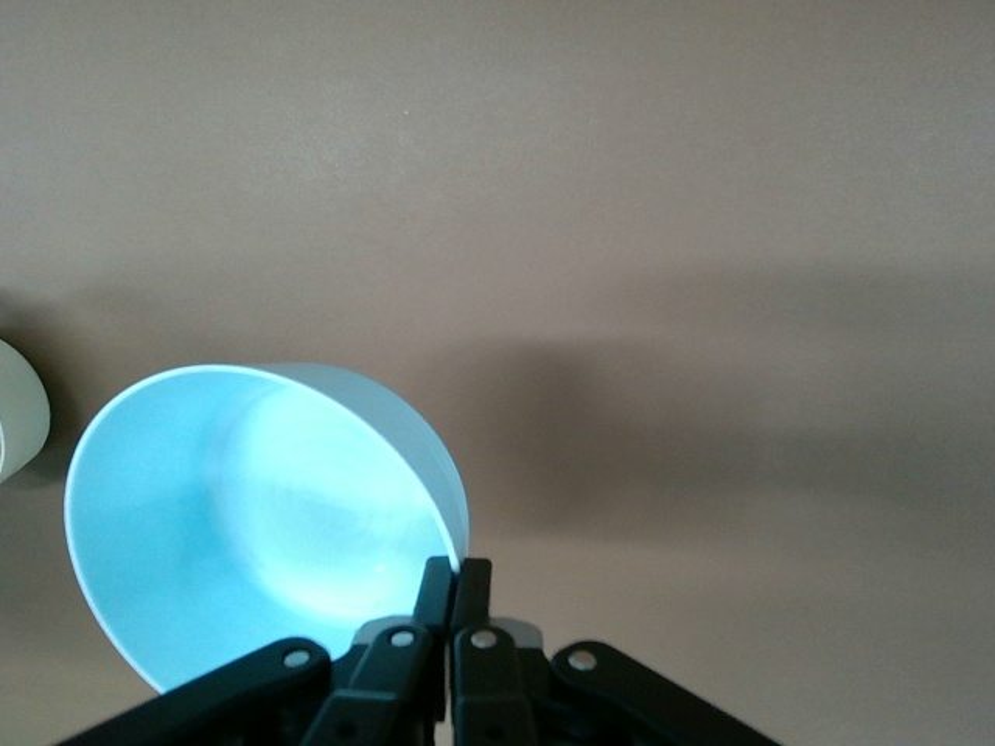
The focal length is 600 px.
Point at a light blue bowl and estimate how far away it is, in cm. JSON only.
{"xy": [254, 505], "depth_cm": 20.3}
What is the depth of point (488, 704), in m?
0.092
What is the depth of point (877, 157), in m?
0.284
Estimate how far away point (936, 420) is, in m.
0.311
